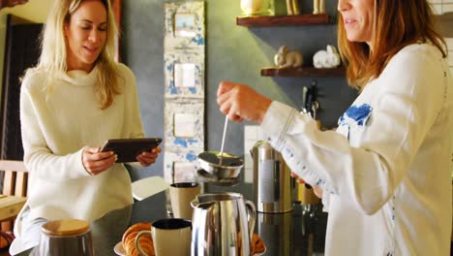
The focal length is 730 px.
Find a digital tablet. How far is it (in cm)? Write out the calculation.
Location: (130, 147)
Opposite edges: (101, 151), (161, 142)
Size in the image = √((161 − 101)² + (151 − 142)²) = 61 px
Real size ≈ 19.5 cm
Depth = focal length × real size / size in the image = 730 × 19.5 / 61 = 233.4 cm
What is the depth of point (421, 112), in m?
1.55
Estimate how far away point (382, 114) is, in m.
1.55
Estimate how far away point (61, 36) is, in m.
2.56
